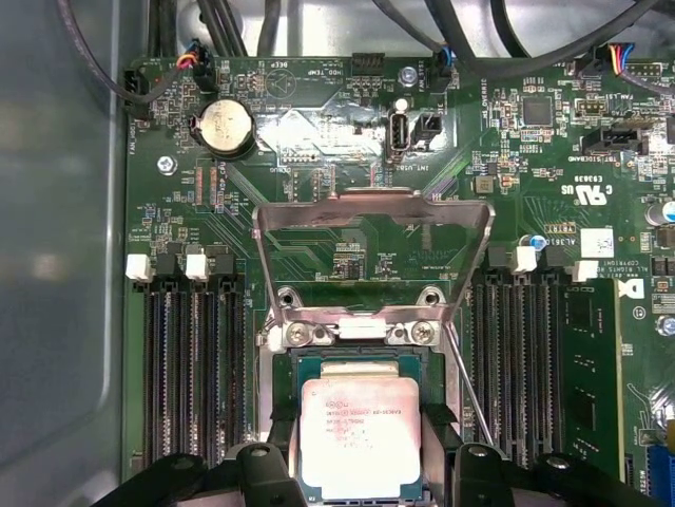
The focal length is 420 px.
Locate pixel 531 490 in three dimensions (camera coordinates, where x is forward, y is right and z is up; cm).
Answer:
(9.6, 4.5, -5.4)

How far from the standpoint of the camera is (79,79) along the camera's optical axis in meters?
0.136

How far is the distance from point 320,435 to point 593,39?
0.585 feet

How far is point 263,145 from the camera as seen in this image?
16.4cm

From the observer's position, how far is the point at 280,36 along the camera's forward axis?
18.2 centimetres

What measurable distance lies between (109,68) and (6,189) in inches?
2.84

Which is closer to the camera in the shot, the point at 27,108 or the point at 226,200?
the point at 27,108

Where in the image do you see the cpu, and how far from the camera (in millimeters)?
(361, 433), 145 millimeters

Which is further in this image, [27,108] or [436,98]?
[436,98]

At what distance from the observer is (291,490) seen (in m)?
0.089

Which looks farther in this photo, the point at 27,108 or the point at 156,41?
the point at 156,41

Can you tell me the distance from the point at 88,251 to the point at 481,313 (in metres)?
0.144

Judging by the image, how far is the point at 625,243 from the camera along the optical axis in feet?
0.539

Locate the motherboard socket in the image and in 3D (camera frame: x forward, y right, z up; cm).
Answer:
(283, 364), at (15.9, -2.1, -4.0)

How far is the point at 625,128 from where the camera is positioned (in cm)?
16.6

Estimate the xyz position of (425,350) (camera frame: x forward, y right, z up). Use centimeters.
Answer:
(15.9, 3.4, -3.5)

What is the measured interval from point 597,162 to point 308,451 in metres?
0.157

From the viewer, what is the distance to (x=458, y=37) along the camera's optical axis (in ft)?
0.446

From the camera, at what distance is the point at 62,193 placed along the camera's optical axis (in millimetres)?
128
